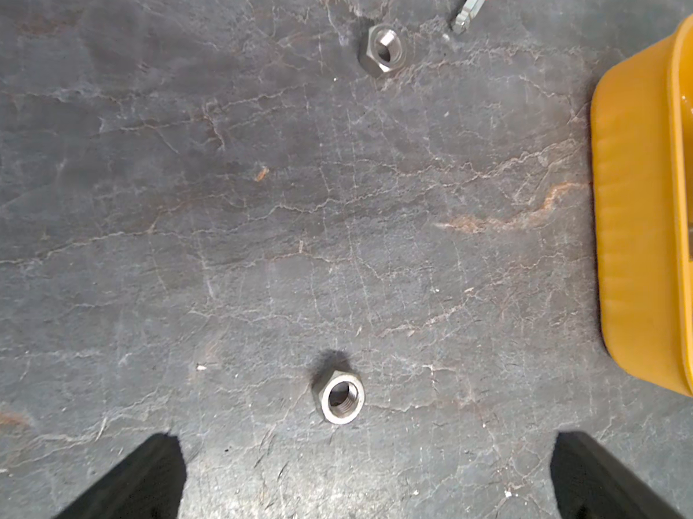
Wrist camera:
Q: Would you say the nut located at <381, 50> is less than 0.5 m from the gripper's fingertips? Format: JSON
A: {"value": true}
